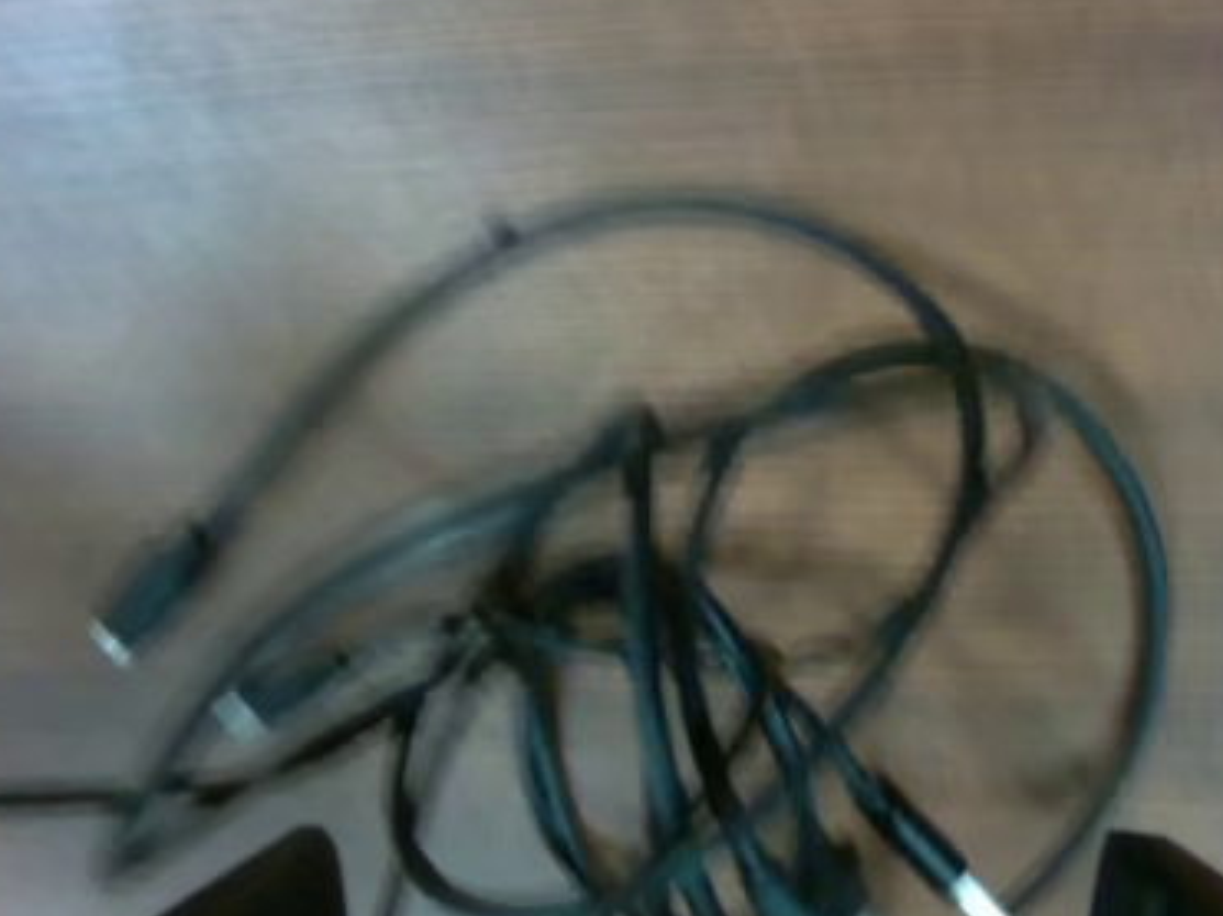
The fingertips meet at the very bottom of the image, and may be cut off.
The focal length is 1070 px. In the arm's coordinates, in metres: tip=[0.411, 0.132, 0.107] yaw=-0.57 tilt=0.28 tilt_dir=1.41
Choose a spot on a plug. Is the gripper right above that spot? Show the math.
Plug: pixel (163, 578)
Spot straight below the gripper: (804, 571)
Gap right in the image ~ -0.135 m
Gap up in the image ~ -0.007 m
Image right, in the arm's axes = (cos(yaw), sin(yaw)) = (cos(-0.57), sin(-0.57)) = (0.842, -0.540)
Image up, in the arm's axes = (-sin(yaw), cos(yaw)) = (0.540, 0.842)
Move = gap right * image right + gap up * image up = -0.135 * (0.842, -0.540) + (-0.007) * (0.540, 0.842) = (-0.117, 0.067) m
Goal = tip + move = (0.411, 0.132) + (-0.117, 0.067) = (0.294, 0.199) m
Distance to move = sqrt((-0.117)**2 + 0.067**2) = 0.135 m
Lined up (within 0.02 m)? 0.135 >= 0.02, so no
